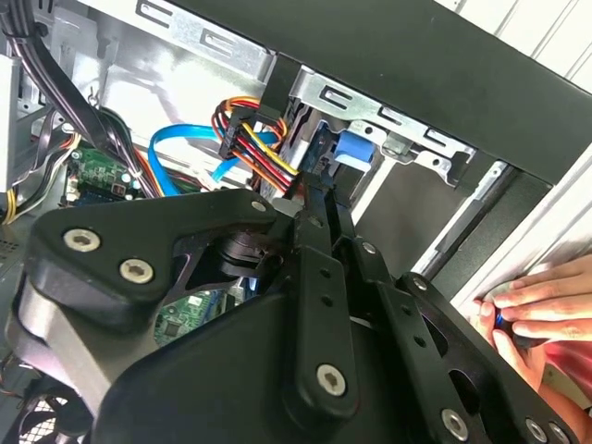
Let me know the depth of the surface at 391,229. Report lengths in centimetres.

approx. 26.4 cm

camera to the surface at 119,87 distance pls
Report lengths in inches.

approx. 11.5 in

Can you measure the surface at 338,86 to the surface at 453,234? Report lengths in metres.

approx. 0.092 m

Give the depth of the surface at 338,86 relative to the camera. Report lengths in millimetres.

approx. 137 mm

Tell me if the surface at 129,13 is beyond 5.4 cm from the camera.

yes

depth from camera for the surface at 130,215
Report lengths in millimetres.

approx. 81 mm

